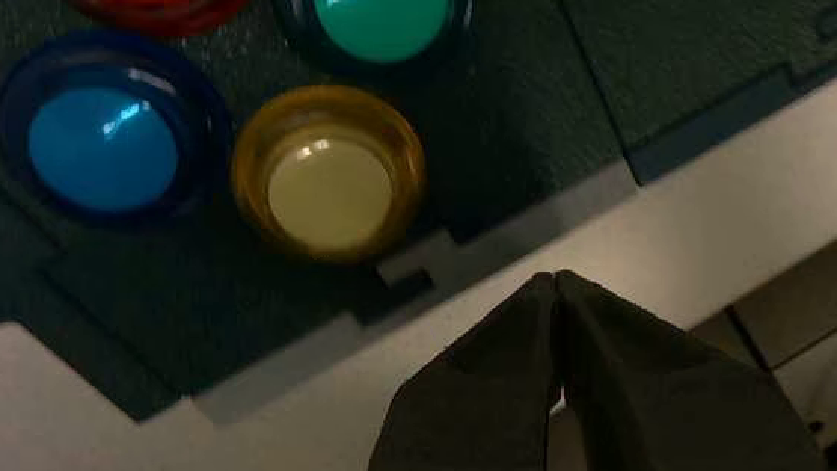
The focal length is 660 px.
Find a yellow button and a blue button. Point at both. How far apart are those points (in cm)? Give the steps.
Yellow button: at (331, 192), depth ≈ 11.0 cm
Blue button: at (104, 150), depth ≈ 9.9 cm
Difference in the image plane ≈ 3.2 cm
Depth difference = 11.0 − 9.9 = 1.1 cm
Total distance = √(difference in the image plane² + depth difference²) = √(3.2² + 1.1²) = 3.4 cm
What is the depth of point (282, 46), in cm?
10.6
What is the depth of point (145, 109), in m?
0.098
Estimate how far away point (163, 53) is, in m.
0.101
